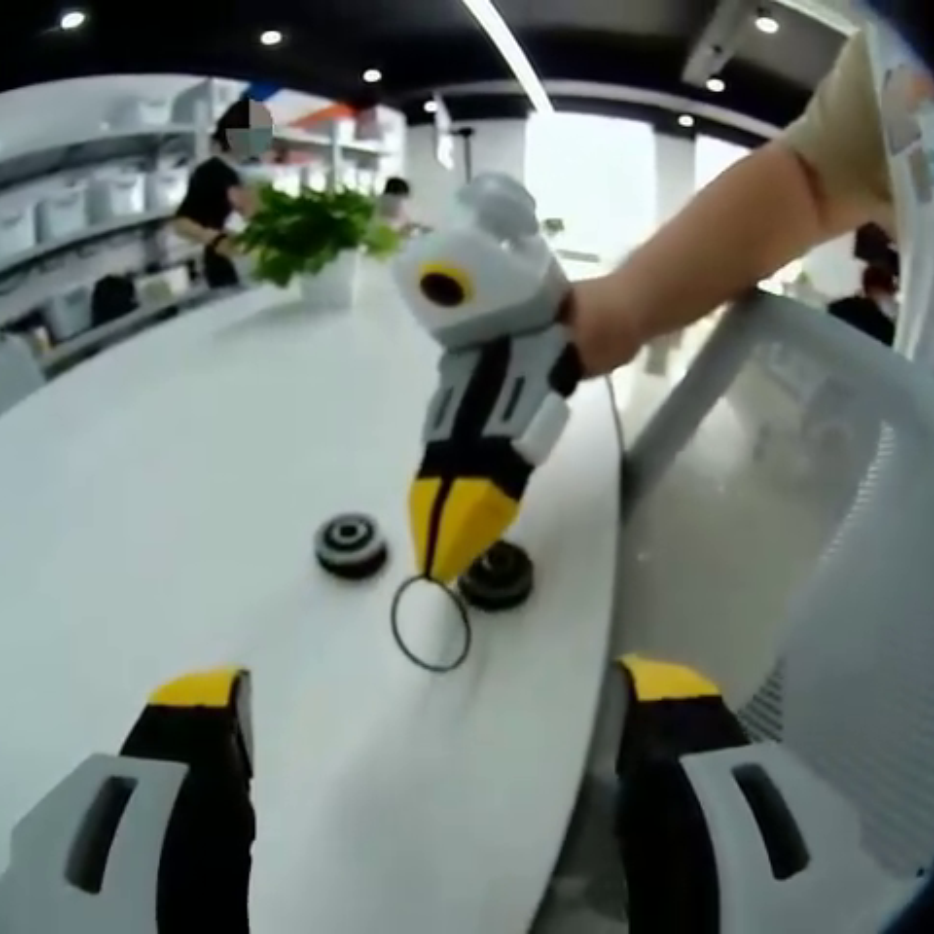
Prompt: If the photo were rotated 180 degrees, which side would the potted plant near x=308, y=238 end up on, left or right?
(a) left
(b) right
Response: (b)

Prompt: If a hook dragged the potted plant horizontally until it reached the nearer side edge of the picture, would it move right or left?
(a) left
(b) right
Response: (a)

